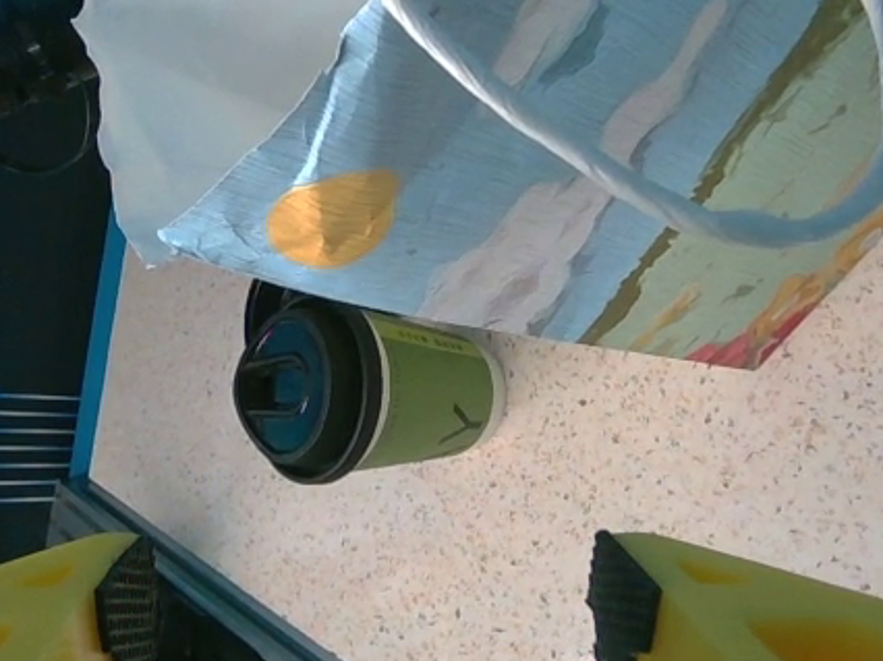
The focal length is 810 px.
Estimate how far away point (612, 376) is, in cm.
38.2
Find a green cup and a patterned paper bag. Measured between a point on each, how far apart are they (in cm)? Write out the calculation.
Green cup: at (365, 392), depth ≈ 35.0 cm
Patterned paper bag: at (627, 75), depth ≈ 18.2 cm
Difference in the image plane ≈ 11.2 cm
Depth difference = 35.0 − 18.2 = 16.8 cm
Straight-line distance = √(difference in the image plane² + depth difference²) = √(11.2² + 16.8²) = 20.2 cm
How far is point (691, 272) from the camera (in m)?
0.254
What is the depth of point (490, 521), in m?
0.424
